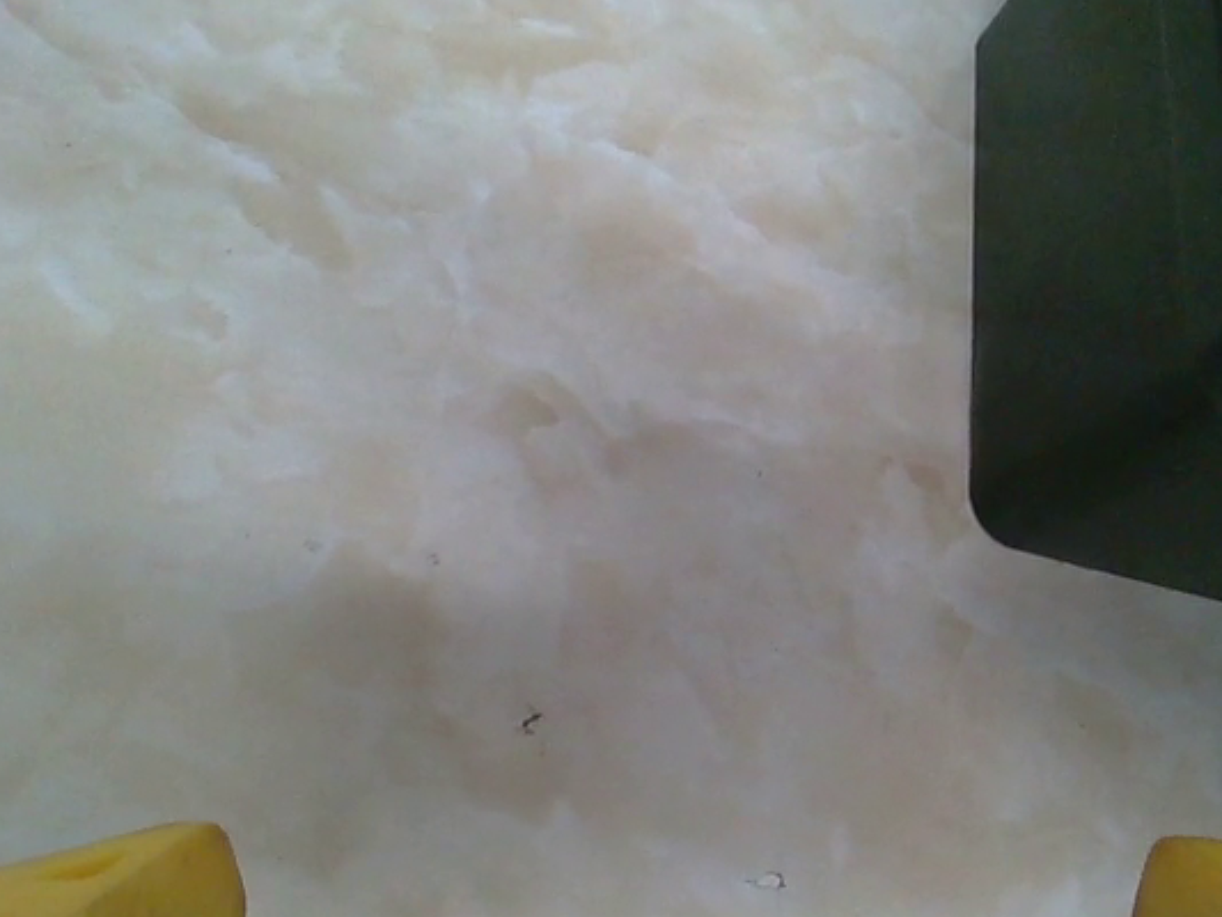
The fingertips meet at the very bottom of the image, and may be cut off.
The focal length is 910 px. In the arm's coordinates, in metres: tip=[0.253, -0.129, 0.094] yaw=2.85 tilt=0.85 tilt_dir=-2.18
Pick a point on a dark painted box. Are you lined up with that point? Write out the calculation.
Dark painted box: pixel (1204, 248)
Where the gripper would land, going straight down: (539, 871)
Error right in the image: about 0.099 m
Error up in the image: about 0.105 m
Image right, in the arm's axes = (cos(yaw), sin(yaw)) = (cos(2.85), sin(2.85)) = (-0.958, 0.287)
Image up, in the arm's axes = (-sin(yaw), cos(yaw)) = (-0.287, -0.958)
Move = error right * image right + error up * image up = 0.099 * (-0.958, 0.287) + 0.105 * (-0.287, -0.958) = (-0.125, -0.072) m
New position = tip + move = (0.253, -0.129) + (-0.125, -0.072) = (0.128, -0.201) m
Length of the move = sqrt((-0.125)^2 + (-0.072)^2) = 0.144 m
Lined up (within 0.02 m)? 0.144 >= 0.02, so no
